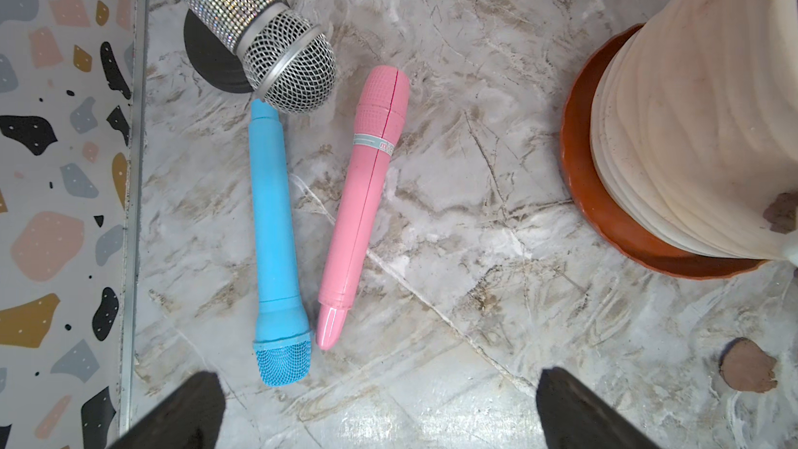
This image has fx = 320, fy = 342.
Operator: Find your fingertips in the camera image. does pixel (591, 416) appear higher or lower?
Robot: Lower.
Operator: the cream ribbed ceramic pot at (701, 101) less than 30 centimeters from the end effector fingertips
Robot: Yes.
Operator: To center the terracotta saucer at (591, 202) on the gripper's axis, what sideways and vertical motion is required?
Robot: 191 millimeters to the right; 45 millimeters down.
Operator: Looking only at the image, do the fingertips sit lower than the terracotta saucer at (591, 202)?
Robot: Yes.
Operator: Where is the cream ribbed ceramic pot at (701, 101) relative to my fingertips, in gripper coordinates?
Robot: 173 millimeters to the right; 55 millimeters up; 117 millimeters forward.
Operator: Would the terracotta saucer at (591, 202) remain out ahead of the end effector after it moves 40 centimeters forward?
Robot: No.
